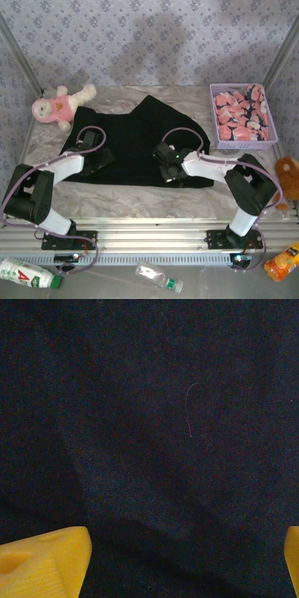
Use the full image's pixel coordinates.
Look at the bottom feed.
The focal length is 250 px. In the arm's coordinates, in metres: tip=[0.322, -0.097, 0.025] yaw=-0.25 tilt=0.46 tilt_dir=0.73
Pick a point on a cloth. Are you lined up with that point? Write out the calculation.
Cloth: pixel (199, 423)
Where the gripper would land: (178, 528)
Gap right in the image ≈ 0.009 m
Gap up in the image ≈ 0.045 m
Image right, in the arm's axes = (cos(yaw), sin(yaw)) = (cos(-0.25), sin(-0.25)) = (0.969, -0.247)
Image up, in the arm's axes = (-sin(yaw), cos(yaw)) = (0.247, 0.969)
Move = gap right · image right + gap up · image up = 0.009 · (0.969, -0.247) + 0.045 · (0.247, 0.969) = (0.020, 0.041) m
New position = tip + move = (0.322, -0.097) + (0.020, 0.041) = (0.342, -0.056) m
Distance to move = √(0.020² + 0.041²) = 0.046 m
Lined up (within 0.02 m)? 0.046 ≥ 0.02, so no
